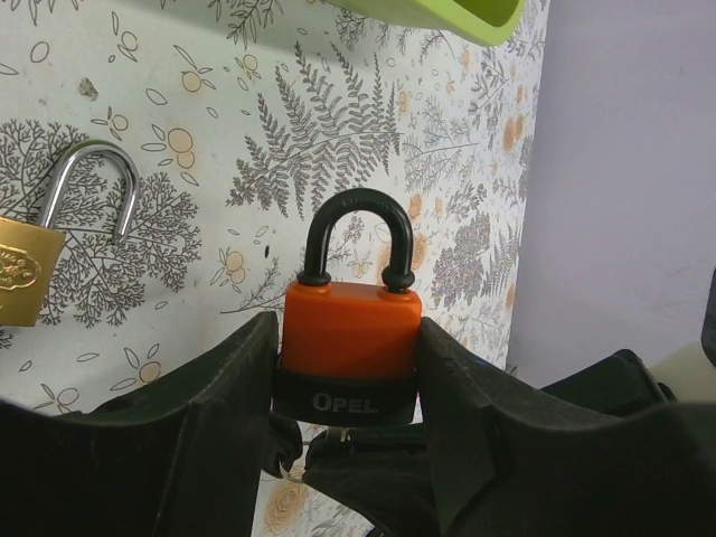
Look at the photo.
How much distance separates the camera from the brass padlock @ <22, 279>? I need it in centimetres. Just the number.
12.9
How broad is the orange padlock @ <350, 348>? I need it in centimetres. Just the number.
4.1
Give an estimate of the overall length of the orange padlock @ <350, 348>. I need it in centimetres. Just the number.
7.1
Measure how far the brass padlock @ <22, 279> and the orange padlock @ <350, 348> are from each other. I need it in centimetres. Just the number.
10.0
